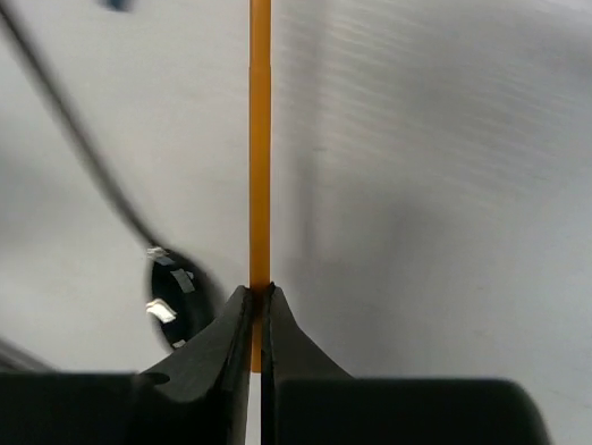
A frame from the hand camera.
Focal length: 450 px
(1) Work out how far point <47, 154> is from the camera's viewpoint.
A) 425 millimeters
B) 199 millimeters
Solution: B)
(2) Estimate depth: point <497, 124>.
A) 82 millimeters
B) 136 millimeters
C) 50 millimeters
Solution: B)
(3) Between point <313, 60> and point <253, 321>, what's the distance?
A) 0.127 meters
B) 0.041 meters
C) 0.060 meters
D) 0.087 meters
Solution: D)
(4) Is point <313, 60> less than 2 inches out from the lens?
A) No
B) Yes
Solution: A)
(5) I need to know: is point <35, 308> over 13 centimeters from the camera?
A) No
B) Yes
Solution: B)
